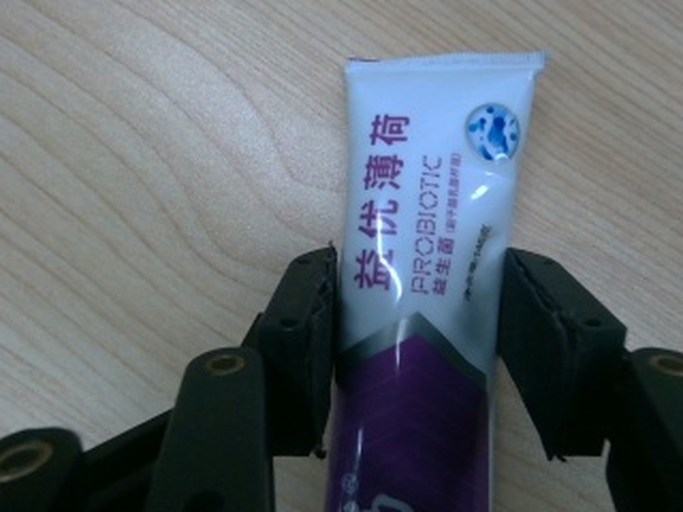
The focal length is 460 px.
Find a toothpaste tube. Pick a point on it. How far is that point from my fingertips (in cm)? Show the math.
Where the fingertips would meet: pixel (417, 291), depth ≈ 11.2 cm
Toothpaste tube: pixel (440, 107), depth ≈ 10.0 cm
Forward = object depth − fingertip depth = 10.0 − 11.2 = -1.2 cm
Right of the fingertips ≈ 0.4 cm
Down from the fingertips ≈ -4.0 cm
Distance = √(forward² + right² + down²) = √((-1.2)² + 0.4² + (-4.0)²) = 4.2 cm
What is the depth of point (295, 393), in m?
0.07
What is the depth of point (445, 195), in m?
0.10
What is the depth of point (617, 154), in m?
0.12
